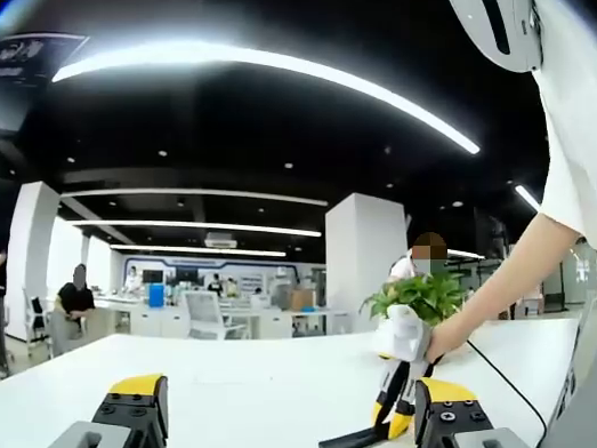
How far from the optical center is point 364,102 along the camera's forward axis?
1969 mm

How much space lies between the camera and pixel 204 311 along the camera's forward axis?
6.249 ft

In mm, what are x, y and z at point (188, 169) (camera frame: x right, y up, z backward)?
(-1324, 699, -2700)

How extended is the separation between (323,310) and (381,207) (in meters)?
1.68

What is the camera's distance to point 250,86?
5.872 ft

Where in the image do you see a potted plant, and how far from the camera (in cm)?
(425, 297), 65.9 cm

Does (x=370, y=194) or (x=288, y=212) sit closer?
(x=370, y=194)

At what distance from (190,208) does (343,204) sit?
2.53m

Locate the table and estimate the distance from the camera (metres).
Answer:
(236, 406), 0.365 metres

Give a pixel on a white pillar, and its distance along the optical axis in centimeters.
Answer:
(356, 263), 300.0 centimeters

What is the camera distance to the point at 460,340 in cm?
24.8

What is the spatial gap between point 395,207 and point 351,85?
2306 millimetres

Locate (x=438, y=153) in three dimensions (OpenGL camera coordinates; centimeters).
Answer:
(166.9, 90.0, -247.4)

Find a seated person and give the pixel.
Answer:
(77, 303)

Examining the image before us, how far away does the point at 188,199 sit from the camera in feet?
11.73

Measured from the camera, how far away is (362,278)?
294.0 centimetres

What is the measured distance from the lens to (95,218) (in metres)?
3.37

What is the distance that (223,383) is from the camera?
0.48 meters

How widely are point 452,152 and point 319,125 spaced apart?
163.1cm

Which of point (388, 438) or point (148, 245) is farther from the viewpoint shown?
point (148, 245)

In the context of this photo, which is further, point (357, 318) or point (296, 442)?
point (357, 318)
